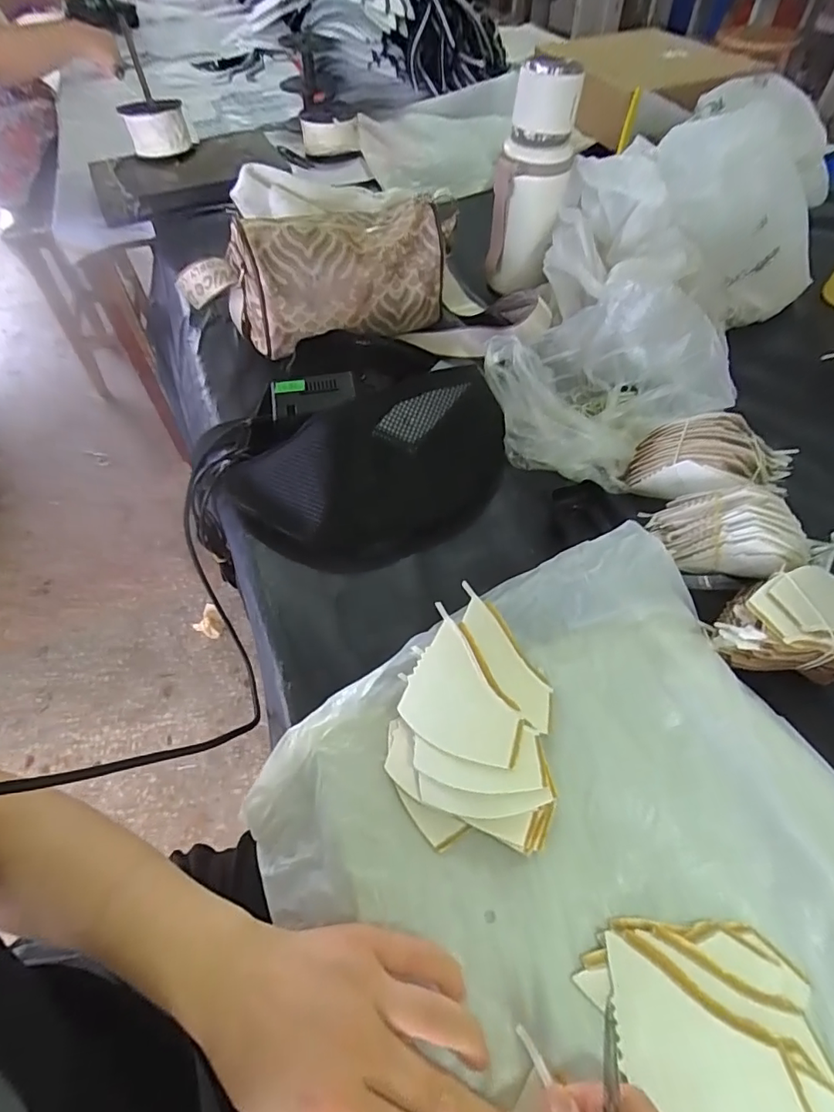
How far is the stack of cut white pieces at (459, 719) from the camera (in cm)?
34.4
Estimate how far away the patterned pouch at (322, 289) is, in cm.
59.2
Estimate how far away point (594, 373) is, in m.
0.448
